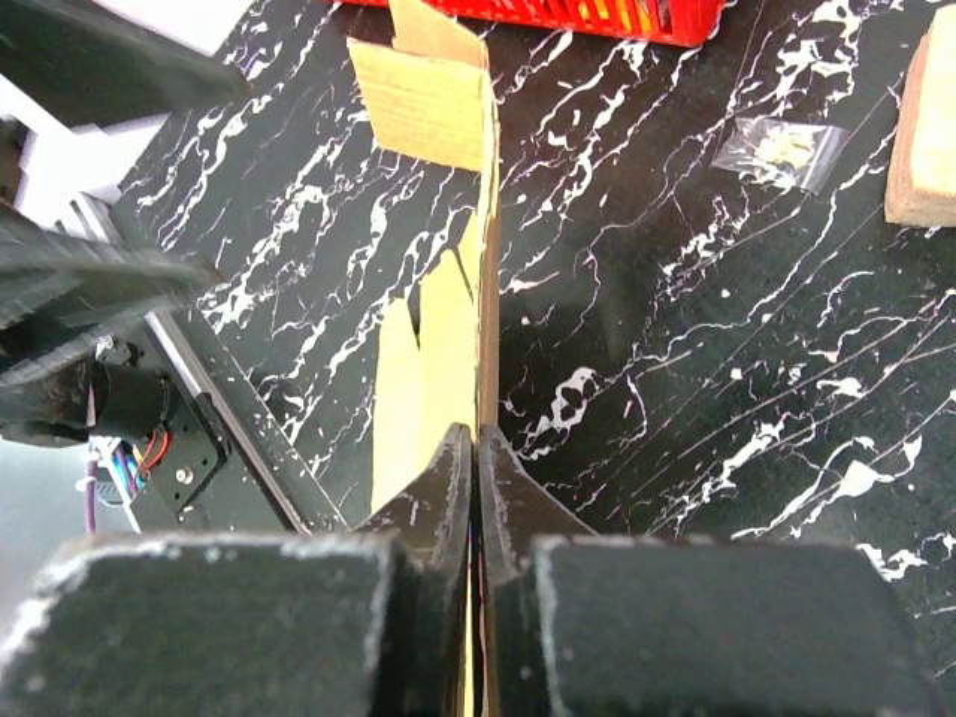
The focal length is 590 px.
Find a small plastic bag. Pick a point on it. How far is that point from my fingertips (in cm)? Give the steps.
Where the fingertips would meet: at (476, 441), depth ≈ 14.9 cm
Small plastic bag: at (784, 156), depth ≈ 34.0 cm
Forward = object depth - fingertip depth = 34.0 - 14.9 = 19.1 cm
Right of the fingertips ≈ 17.9 cm
Down from the fingertips ≈ -14.2 cm
Total distance = √(forward² + right² + down²) = √(19.1² + 17.9² + (-14.2)²) = 29.8 cm
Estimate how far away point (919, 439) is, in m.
0.29
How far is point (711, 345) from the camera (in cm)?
34.3
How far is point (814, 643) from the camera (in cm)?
3.1
